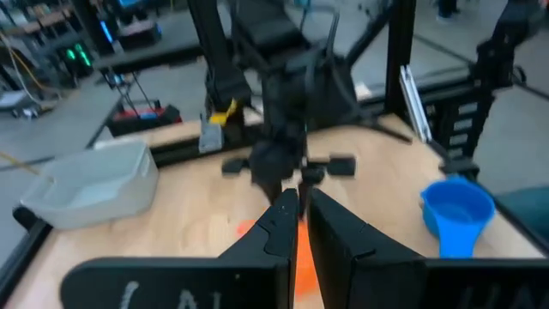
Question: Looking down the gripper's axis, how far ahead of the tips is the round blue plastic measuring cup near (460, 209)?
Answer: Approximately 9.7 in.

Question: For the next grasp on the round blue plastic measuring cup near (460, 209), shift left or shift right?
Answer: The answer is right.

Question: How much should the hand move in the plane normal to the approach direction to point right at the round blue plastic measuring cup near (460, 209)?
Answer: The gripper should go 9.8 in to the right and 5.8 in down.

